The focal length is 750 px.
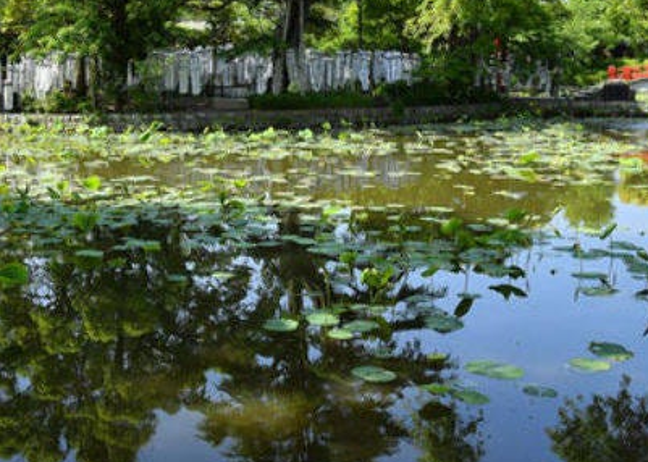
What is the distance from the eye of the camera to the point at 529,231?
5959mm

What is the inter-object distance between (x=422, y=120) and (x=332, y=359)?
1705 cm

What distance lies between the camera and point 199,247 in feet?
16.9

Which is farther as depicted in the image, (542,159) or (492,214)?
(542,159)

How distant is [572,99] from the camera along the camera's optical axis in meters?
25.8

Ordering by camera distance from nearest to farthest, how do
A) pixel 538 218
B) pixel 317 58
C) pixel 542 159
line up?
pixel 538 218 < pixel 542 159 < pixel 317 58

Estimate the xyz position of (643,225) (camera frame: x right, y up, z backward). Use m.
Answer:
(2.56, 0.07, -6.58)

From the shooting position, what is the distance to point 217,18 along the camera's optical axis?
65.1ft

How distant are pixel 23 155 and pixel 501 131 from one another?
10.6 m

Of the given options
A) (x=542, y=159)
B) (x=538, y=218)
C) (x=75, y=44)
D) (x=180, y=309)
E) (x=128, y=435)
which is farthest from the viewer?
(x=75, y=44)

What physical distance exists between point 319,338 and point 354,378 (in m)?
0.45

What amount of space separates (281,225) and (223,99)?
13.3 metres

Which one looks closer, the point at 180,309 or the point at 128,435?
the point at 128,435

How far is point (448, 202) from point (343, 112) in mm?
10691

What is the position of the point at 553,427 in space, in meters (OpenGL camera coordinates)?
(0.78, -0.67, -2.84)

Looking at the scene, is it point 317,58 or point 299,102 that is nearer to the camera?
point 299,102

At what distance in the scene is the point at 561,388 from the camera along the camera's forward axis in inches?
125

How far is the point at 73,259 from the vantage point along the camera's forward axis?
15.4ft

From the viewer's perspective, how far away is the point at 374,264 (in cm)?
463

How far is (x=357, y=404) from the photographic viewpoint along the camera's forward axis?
2906 millimetres

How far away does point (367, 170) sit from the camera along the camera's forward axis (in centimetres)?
959

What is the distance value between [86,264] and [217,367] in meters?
1.76

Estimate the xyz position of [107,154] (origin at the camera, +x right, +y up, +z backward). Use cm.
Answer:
(-316, 111, -1065)
